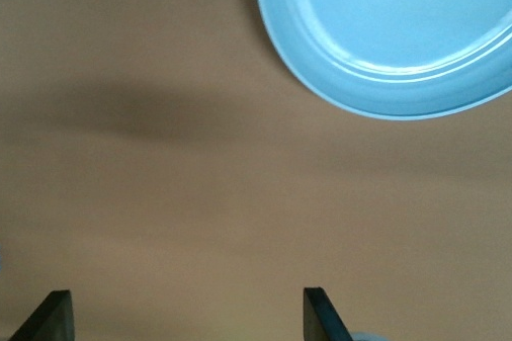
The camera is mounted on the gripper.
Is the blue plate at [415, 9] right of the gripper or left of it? Going by the photo, right.
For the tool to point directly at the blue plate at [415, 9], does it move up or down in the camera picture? Should be up.
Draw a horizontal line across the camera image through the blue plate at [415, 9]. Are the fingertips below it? Yep.
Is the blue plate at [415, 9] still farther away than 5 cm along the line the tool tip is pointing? Yep
